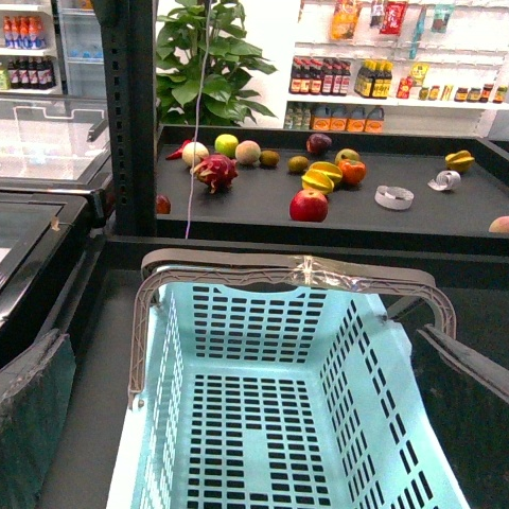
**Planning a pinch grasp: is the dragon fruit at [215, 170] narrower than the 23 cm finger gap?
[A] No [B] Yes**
[B] Yes

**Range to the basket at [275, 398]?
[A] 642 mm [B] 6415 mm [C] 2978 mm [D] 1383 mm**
[A] 642 mm

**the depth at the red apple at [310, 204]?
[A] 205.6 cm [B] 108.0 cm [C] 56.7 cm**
[B] 108.0 cm

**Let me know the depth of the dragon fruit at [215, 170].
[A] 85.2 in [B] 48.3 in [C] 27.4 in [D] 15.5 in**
[B] 48.3 in

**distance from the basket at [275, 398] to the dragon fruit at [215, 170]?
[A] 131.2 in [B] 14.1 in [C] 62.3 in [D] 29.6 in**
[D] 29.6 in

